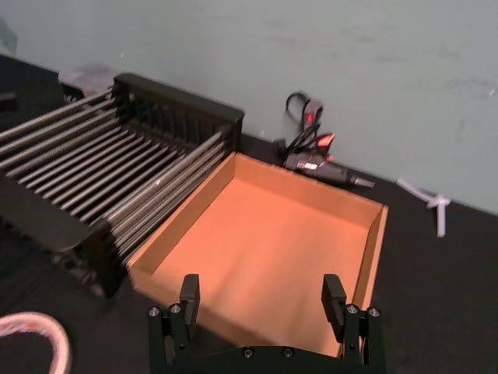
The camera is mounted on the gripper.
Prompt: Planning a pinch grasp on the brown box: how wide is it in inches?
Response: 8.0

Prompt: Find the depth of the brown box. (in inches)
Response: 14.2

